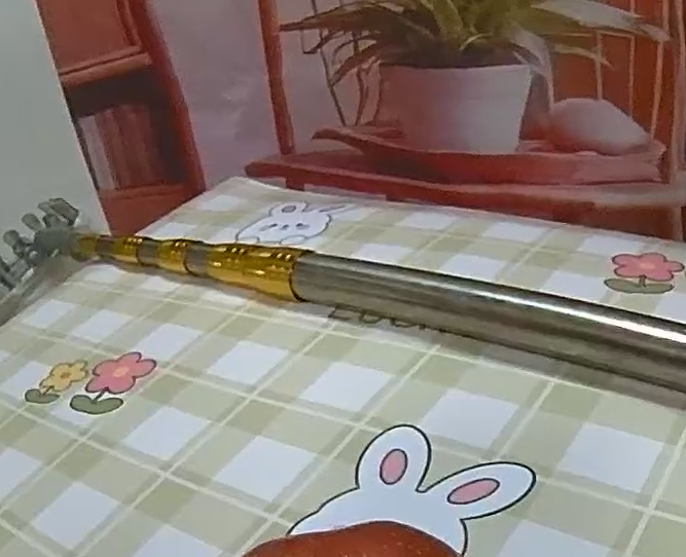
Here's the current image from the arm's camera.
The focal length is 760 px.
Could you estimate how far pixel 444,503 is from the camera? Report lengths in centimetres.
about 28.2 cm

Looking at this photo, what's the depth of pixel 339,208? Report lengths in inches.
about 22.9 in

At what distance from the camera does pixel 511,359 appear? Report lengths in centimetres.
about 35.9 cm

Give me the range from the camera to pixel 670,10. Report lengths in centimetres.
about 54.9 cm

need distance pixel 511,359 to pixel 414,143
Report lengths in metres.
about 0.409 m

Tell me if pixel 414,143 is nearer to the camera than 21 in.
no

